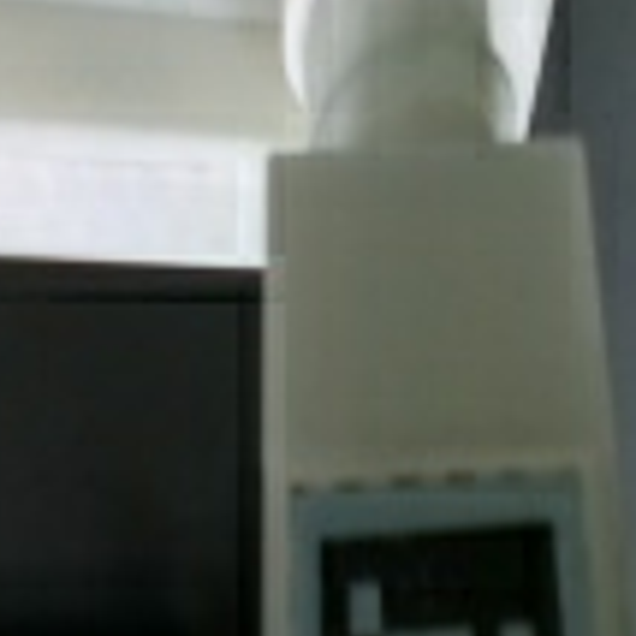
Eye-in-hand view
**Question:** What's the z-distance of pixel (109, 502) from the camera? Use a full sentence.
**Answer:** Pixel (109, 502) has a depth from the camera of 0.336 meters.

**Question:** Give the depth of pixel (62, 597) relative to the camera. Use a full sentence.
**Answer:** Seen from the camera, pixel (62, 597) lies at a depth of 0.360 meters.

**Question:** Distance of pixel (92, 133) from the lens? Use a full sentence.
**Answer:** The scene depth at pixel (92, 133) is 0.225 meters.

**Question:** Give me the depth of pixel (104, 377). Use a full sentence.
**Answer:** The depth of pixel (104, 377) is 0.308 meters.

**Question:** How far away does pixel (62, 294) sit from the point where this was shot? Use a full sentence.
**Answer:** In camera coordinates, pixel (62, 294) has a depth of 0.291 meters.

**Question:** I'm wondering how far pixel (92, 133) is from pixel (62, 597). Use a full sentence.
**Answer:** Measured point to point, pixel (62, 597) and pixel (92, 133) are 0.164 meters apart.

